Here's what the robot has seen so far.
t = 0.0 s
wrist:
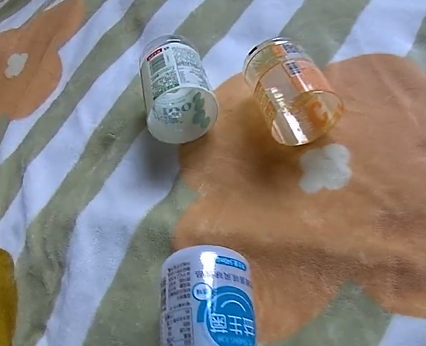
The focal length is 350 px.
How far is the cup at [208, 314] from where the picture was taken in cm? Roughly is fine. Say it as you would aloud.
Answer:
Eighteen centimetres.
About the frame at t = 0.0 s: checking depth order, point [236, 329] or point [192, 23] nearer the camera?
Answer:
Point [236, 329].
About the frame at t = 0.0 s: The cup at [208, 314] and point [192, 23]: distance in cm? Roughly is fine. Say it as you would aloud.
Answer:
Thirty-six centimetres.
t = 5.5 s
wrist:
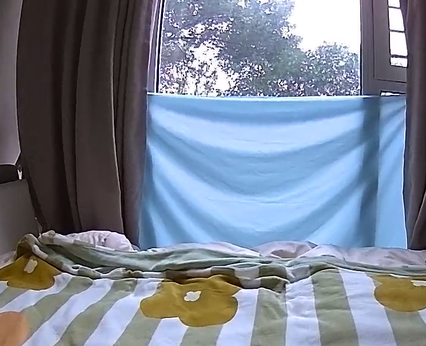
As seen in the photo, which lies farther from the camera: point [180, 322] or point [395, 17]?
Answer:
Point [395, 17].
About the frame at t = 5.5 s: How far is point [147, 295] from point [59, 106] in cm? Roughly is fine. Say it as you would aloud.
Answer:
One hundred three centimetres.
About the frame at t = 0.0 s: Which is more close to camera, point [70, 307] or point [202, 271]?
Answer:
Point [202, 271].
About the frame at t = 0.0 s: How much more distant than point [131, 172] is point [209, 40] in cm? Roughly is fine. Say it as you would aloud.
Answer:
Six centimetres.
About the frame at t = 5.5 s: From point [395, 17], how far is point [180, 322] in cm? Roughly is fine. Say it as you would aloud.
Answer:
One hundred forty-four centimetres.
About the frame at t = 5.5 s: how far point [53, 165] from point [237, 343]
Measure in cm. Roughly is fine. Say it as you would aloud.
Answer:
One hundred fourteen centimetres.
